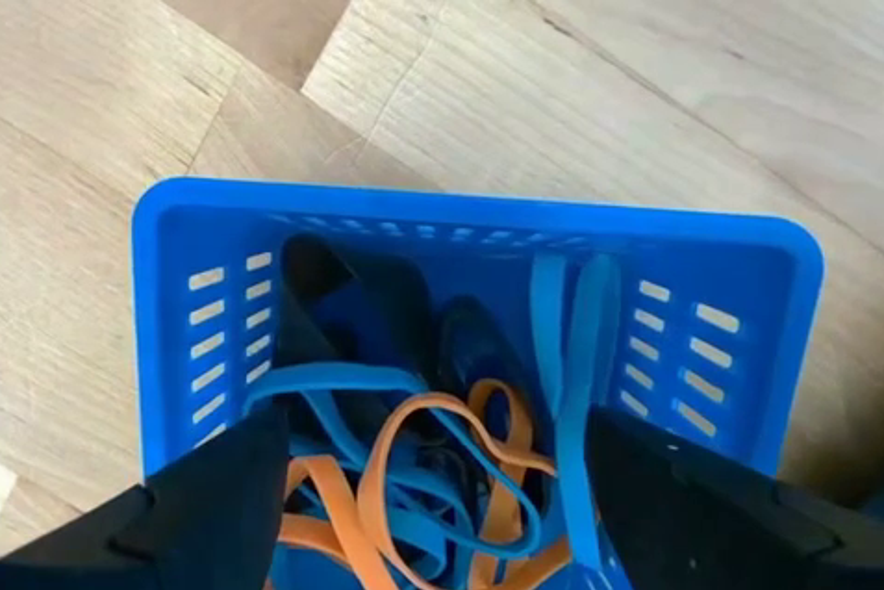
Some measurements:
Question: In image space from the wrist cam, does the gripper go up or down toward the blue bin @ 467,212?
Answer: Shift up, then it points at the blue bin @ 467,212.

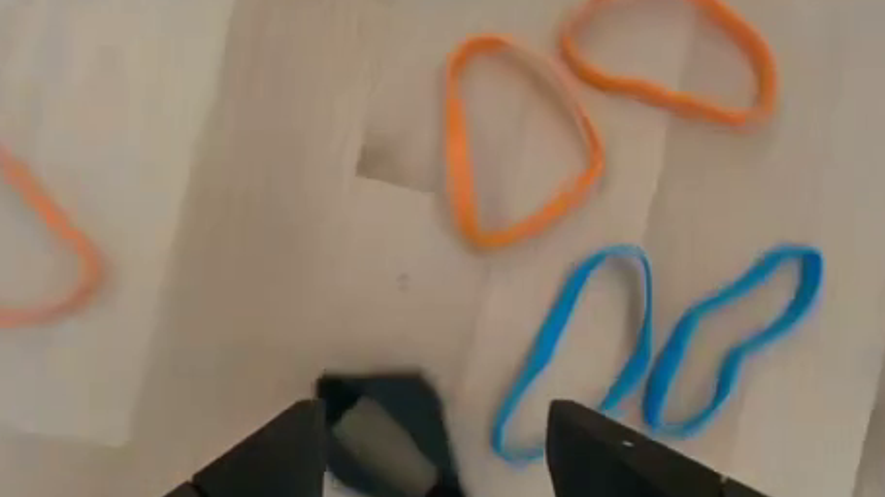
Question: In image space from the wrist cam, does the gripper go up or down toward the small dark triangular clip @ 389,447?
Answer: Shift down, then it points at the small dark triangular clip @ 389,447.

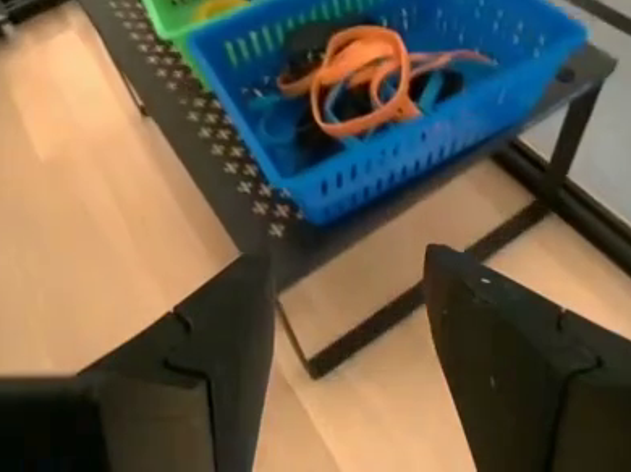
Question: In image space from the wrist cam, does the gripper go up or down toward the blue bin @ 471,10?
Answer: Shift up, then it points at the blue bin @ 471,10.

